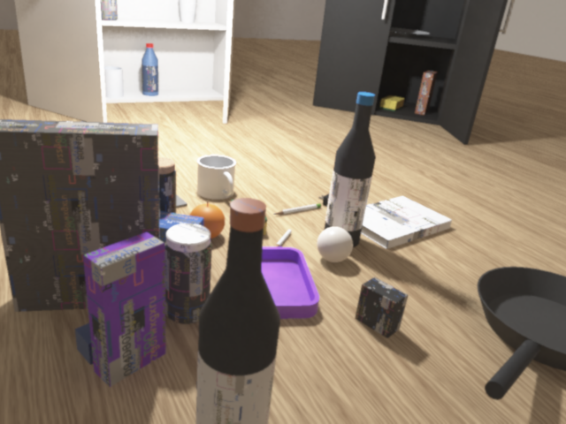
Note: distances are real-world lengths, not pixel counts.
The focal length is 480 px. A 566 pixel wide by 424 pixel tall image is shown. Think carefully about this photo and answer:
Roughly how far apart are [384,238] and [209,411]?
61.4 cm

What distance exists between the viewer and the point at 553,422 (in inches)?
24.22

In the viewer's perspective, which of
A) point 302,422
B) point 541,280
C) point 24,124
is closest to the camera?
point 302,422

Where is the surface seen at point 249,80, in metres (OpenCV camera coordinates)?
(-0.173, -0.684, 2.485)

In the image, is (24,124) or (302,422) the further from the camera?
(24,124)

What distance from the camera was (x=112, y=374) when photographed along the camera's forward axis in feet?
1.902

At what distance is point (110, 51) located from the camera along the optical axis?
188.9 cm

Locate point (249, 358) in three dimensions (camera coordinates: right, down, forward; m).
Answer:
(-0.029, 0.129, 0.419)

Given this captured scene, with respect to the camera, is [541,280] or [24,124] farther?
[541,280]

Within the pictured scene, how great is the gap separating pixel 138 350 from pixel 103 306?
9.9 centimetres

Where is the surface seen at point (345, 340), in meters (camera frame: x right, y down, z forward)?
(0.092, 0.191, 0.713)

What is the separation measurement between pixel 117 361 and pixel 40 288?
0.195 metres

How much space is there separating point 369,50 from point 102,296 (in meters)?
1.678

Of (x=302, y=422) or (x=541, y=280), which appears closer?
(x=302, y=422)

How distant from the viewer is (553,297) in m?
0.864

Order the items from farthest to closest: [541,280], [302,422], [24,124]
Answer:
[541,280] → [24,124] → [302,422]

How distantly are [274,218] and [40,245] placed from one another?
20.33 inches

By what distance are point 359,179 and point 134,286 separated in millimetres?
493

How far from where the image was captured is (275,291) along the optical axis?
0.803 m

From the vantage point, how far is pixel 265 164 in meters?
1.363

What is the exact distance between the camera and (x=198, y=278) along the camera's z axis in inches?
26.46

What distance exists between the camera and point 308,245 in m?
0.963

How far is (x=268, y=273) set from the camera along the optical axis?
0.849 metres
